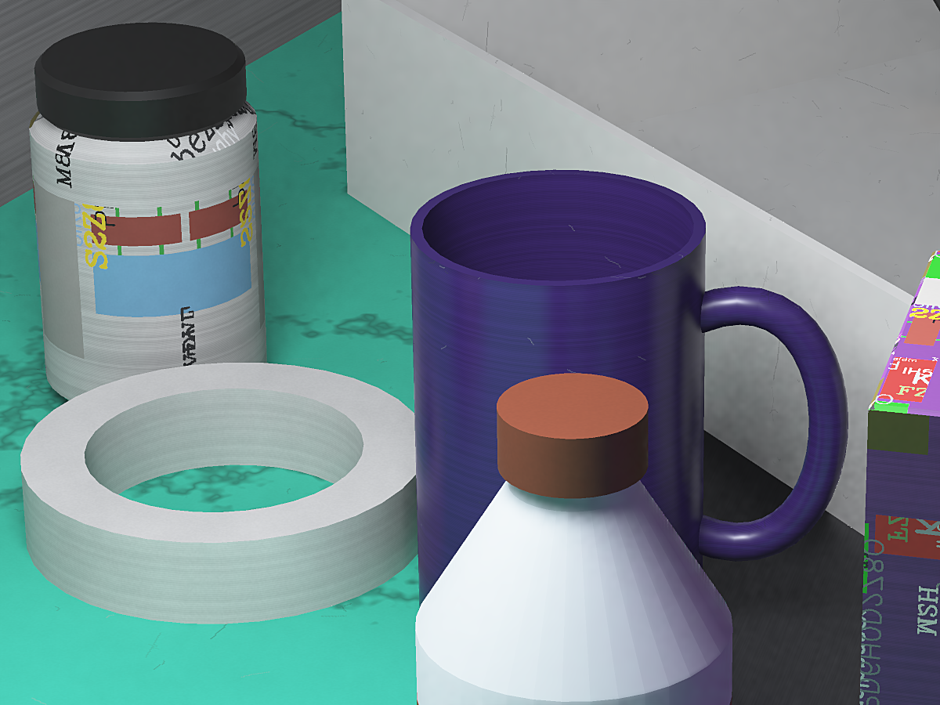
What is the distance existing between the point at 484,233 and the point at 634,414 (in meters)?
0.246

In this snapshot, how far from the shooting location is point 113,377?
1129 millimetres

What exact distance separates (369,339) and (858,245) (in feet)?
0.538

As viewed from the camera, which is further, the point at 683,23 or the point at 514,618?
the point at 683,23

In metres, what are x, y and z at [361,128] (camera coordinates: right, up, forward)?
(-0.035, 0.073, 1.275)

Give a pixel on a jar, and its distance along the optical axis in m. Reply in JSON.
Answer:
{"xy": [146, 204], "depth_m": 1.105}

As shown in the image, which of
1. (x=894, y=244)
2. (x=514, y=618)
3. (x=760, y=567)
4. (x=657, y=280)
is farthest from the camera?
(x=894, y=244)

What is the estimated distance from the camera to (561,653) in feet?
2.526

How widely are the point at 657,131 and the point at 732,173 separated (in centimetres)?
4.5

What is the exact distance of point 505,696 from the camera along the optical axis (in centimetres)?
77.2

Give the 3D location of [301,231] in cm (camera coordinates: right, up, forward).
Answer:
(-5.4, 3.9, 126.8)

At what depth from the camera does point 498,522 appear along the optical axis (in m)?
0.781

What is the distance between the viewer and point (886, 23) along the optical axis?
1.382 meters

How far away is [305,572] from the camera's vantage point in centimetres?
103.1

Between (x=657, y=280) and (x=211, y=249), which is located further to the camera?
(x=211, y=249)

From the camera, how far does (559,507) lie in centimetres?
77.3

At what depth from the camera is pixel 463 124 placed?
1214 millimetres

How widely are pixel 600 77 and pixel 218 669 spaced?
1.238 feet
